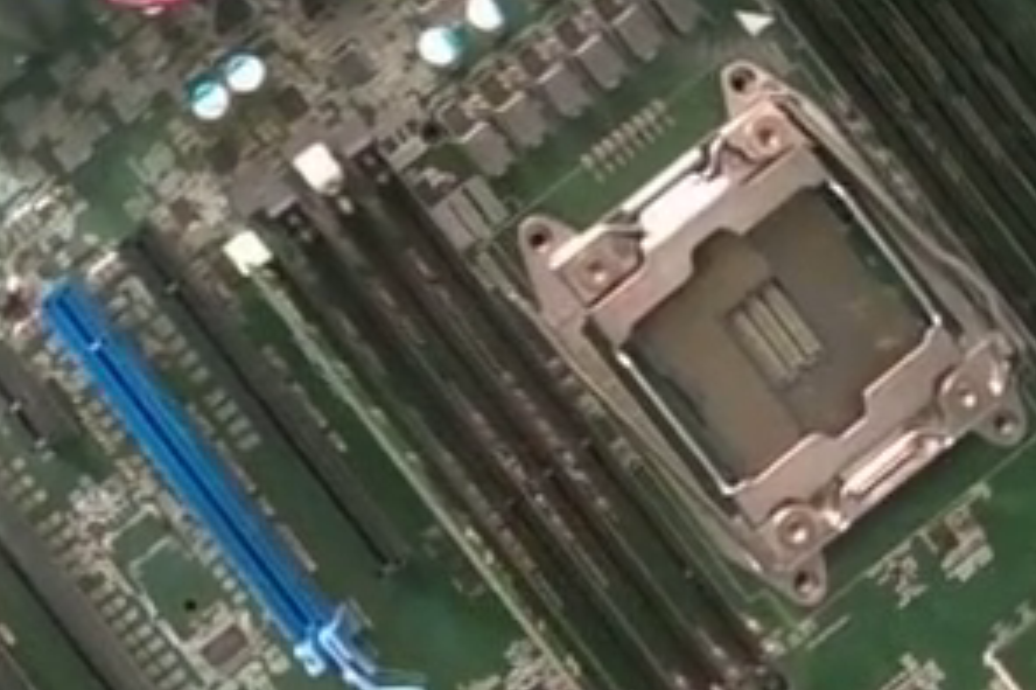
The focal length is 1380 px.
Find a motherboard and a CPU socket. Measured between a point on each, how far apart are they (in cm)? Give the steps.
Motherboard: at (614, 271), depth ≈ 29.2 cm
CPU socket: at (803, 348), depth ≈ 29.8 cm
Gap in the image plane ≈ 4.5 cm
Depth gap = 29.8 − 29.2 = 0.6 cm
Straight-line distance = √(gap in the image plane² + depth gap²) = √(4.5² + 0.6²) = 4.5 cm
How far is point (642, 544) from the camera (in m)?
0.295
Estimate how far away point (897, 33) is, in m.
0.298
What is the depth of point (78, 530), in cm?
29.5
